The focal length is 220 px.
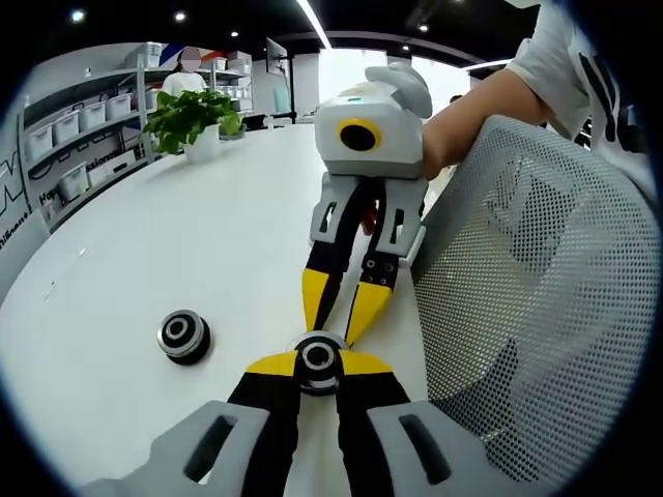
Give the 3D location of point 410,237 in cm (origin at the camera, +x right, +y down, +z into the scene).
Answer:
(5.6, -1.0, 13.8)

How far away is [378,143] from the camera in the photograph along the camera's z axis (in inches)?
4.87

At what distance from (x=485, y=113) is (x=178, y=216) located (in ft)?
1.539

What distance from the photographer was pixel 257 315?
0.550 ft

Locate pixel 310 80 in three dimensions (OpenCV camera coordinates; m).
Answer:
(-0.400, -4.160, 4.101)

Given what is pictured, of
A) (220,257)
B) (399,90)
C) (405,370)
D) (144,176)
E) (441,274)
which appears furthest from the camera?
(144,176)

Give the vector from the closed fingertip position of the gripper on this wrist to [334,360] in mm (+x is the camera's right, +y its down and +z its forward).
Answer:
(1, 7, 5)

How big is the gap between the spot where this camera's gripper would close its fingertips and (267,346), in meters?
0.056

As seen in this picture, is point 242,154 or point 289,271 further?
point 242,154

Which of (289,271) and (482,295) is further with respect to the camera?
(289,271)

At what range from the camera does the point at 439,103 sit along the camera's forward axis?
389.7 cm

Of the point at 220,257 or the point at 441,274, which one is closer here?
the point at 441,274

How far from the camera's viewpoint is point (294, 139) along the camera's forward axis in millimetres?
853

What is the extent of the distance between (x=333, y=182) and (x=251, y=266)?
11.6cm

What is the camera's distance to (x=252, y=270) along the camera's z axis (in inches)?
8.23

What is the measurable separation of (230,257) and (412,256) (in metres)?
0.185

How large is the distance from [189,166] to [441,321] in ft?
2.706

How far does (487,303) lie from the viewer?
139 mm

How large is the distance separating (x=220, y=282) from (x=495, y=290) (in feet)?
0.810

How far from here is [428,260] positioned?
0.752 feet

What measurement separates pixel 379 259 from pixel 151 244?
12.12 inches

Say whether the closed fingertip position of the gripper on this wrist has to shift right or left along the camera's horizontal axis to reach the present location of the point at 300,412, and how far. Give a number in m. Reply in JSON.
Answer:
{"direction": "left", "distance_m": 0.019}

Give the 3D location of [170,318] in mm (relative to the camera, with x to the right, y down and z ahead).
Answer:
(-122, 52, 135)

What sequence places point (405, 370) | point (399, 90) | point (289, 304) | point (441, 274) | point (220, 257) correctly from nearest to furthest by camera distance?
point (399, 90) → point (405, 370) → point (289, 304) → point (441, 274) → point (220, 257)

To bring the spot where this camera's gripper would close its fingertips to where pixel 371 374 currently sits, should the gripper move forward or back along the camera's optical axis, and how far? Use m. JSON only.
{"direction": "back", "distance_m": 0.031}

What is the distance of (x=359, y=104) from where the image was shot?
106 millimetres

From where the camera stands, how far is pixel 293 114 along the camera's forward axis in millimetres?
1747
